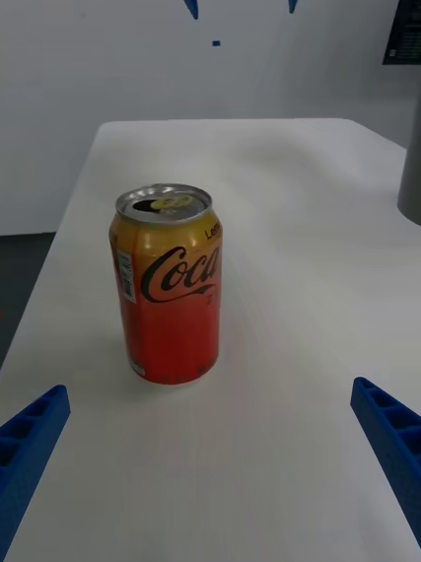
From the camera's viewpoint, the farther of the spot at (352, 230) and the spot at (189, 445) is the spot at (352, 230).
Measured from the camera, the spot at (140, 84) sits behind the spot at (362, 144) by 0.89 m.
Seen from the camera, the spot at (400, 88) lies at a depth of 1.77 m.
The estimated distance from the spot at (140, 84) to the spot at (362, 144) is 1.23 m.
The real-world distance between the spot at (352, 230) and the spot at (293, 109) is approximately 1.52 m.
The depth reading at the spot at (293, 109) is 1.79 m.
